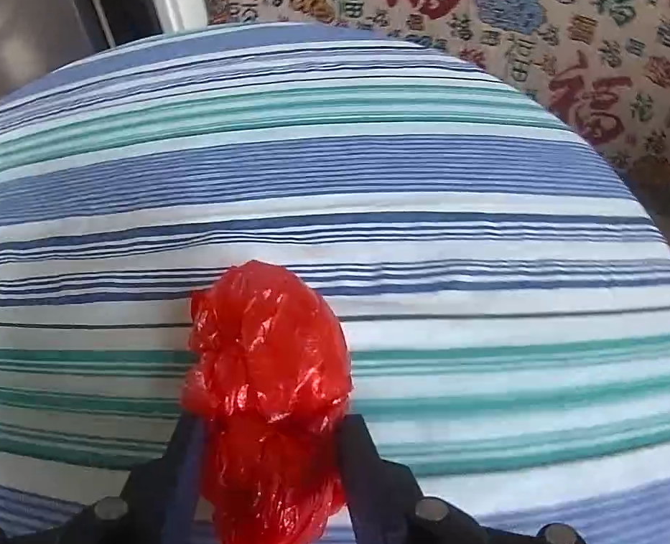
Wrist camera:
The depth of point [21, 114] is 31.2 cm.
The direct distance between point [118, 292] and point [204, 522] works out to 10.8 cm.
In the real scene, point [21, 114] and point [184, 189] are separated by 24.4 cm, point to point.
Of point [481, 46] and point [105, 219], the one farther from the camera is point [481, 46].
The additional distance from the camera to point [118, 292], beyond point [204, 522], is 5.8 cm.
